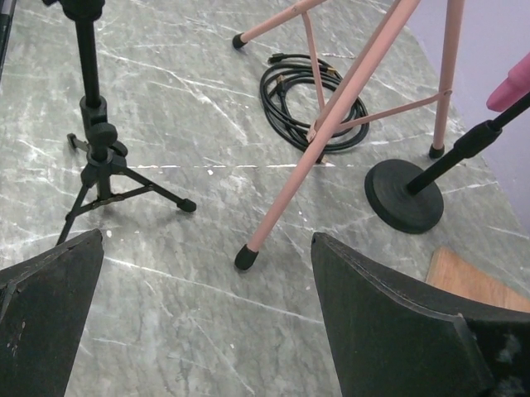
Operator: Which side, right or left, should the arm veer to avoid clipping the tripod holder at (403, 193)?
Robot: Left.
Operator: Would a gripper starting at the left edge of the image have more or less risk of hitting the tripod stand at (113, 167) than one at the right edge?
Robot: More.
